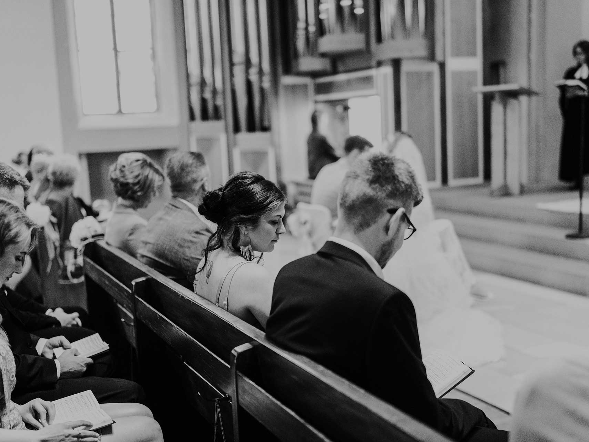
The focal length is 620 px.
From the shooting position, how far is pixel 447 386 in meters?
1.90

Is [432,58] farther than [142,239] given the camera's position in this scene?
Yes

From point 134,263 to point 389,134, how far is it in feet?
18.5

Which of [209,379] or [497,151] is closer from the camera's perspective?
[209,379]

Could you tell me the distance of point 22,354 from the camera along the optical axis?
255 centimetres

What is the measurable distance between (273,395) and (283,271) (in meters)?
0.35

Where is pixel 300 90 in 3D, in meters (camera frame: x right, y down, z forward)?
(0.10, -2.19, 10.40)

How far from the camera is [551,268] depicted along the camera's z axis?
534 cm

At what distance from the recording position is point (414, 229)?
1.88 m

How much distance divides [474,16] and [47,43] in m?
6.32

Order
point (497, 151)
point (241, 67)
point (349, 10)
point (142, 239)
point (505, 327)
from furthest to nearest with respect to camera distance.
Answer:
point (241, 67) → point (349, 10) → point (497, 151) → point (505, 327) → point (142, 239)

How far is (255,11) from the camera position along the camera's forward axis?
9.97 m

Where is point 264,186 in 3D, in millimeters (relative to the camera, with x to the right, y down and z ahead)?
(-110, -127, 2283)

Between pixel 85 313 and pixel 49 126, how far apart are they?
6.66 metres

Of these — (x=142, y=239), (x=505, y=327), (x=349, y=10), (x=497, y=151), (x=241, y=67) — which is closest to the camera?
(x=142, y=239)

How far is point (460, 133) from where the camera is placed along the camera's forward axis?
852 cm

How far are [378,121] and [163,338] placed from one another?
660 centimetres

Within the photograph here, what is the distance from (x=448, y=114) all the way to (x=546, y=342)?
4924mm

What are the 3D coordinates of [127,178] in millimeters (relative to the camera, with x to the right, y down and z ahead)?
(-964, -244, 3575)

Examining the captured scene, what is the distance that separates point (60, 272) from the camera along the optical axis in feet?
14.7

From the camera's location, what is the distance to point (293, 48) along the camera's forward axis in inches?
390

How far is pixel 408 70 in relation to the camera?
26.9 feet

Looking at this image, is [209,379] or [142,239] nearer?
[209,379]
